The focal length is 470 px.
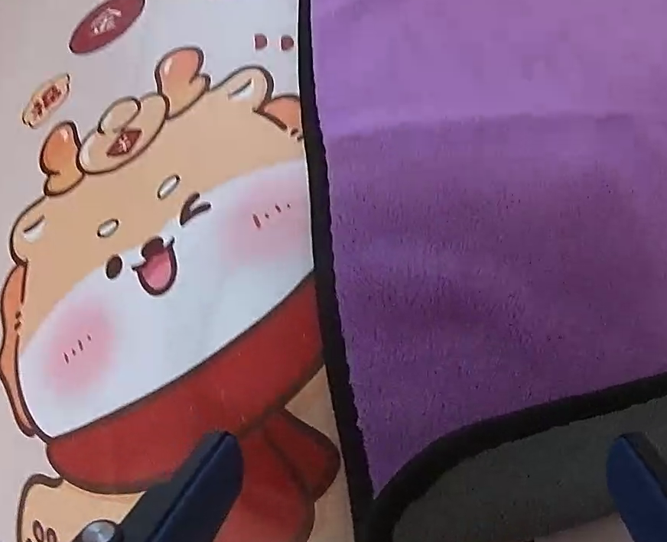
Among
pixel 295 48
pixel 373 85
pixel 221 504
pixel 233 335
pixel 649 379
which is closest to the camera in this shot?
pixel 221 504

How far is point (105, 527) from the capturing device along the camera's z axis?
0.071 m

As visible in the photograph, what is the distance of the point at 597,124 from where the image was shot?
0.181m

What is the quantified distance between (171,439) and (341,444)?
0.203 feet

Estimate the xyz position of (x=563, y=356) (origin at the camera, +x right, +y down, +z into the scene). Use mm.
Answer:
(78, 29, 145)

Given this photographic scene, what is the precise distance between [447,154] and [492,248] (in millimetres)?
44

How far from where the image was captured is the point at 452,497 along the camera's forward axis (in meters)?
0.119

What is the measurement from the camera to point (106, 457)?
0.503ft

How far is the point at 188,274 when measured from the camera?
17.7 cm

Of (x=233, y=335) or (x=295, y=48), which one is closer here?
(x=233, y=335)

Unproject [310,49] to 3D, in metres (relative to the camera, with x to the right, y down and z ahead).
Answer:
(-0.015, -0.109, 0.214)

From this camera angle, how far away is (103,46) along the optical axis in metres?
0.245

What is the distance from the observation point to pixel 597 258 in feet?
0.516

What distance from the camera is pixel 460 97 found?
0.629ft

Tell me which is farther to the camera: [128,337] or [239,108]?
[239,108]

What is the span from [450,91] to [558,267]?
0.092m

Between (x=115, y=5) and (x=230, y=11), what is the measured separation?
10.2cm
